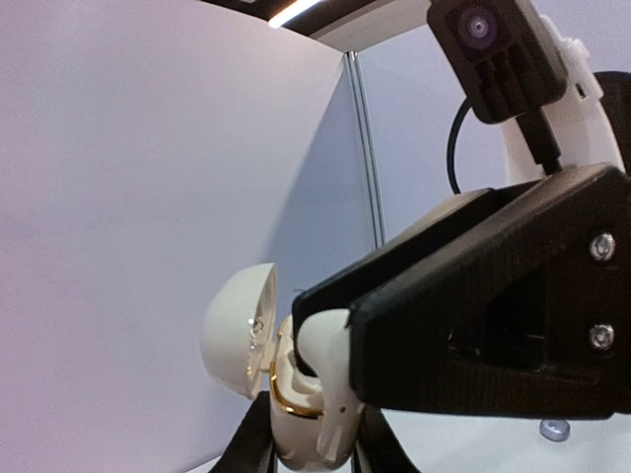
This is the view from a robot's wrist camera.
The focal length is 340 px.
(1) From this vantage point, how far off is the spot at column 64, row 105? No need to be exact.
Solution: About 405 mm
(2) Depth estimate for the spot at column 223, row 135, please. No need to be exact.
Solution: About 628 mm
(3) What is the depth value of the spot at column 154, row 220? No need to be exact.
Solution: About 523 mm
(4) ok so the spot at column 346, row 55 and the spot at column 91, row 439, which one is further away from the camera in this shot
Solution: The spot at column 346, row 55
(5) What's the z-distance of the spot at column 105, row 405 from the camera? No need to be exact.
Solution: About 424 mm
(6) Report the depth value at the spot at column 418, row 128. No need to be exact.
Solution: About 851 mm
